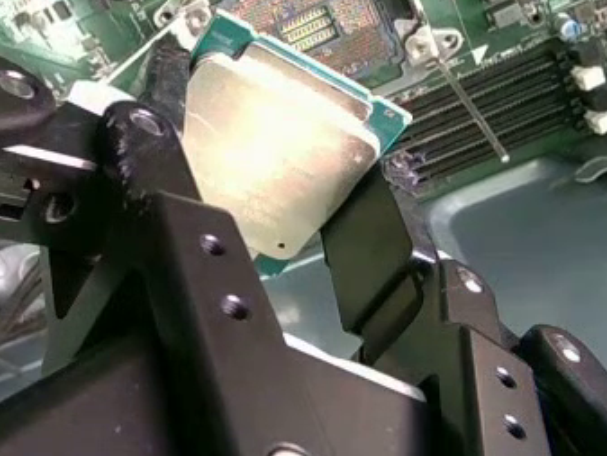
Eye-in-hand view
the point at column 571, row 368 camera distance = 113 mm.
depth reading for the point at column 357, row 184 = 152 mm.
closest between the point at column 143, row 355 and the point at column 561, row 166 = The point at column 143, row 355.
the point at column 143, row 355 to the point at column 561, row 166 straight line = 260 mm.
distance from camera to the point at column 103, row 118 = 113 mm.
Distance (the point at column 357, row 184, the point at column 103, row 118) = 59 mm.
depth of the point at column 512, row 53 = 282 mm.
